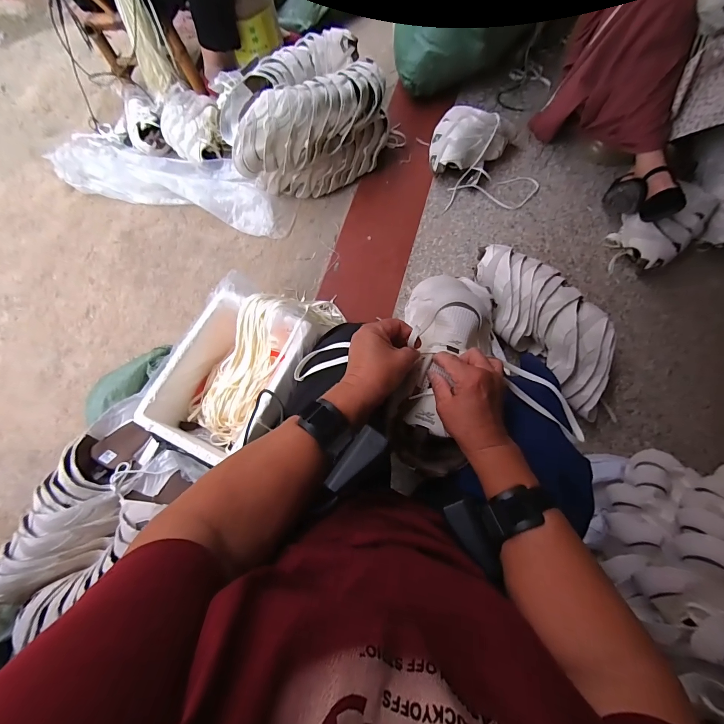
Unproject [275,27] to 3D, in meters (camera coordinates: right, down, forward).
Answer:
(-0.284, -1.096, 1.132)

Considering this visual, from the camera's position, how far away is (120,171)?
41.77 inches

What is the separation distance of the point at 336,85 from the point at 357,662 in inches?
42.67

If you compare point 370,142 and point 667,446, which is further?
point 370,142

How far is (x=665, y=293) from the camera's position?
999 mm

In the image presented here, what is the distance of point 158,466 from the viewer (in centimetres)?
78.1

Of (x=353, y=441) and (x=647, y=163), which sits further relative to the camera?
(x=647, y=163)

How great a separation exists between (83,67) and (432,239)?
131.9cm

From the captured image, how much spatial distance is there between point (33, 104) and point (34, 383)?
1.045 m

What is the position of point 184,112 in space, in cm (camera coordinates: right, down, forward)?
(-53.9, -75.6, 104.5)

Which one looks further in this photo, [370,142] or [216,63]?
[216,63]

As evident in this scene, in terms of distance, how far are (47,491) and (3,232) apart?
2.948ft

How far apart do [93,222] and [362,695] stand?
1399 millimetres

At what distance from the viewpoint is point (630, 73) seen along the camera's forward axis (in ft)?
2.792

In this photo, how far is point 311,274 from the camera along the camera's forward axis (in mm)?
978

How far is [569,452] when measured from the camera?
42.9cm

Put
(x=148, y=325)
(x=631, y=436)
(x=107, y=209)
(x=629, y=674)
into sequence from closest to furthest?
(x=629, y=674)
(x=631, y=436)
(x=148, y=325)
(x=107, y=209)

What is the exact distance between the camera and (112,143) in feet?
3.811

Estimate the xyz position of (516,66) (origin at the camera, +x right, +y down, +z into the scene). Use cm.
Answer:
(54.3, -103.8, 121.1)

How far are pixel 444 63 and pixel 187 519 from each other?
133.2 centimetres

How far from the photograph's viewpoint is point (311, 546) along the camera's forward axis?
0.294 meters

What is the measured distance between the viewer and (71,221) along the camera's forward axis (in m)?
1.100

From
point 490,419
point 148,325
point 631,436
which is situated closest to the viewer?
point 490,419
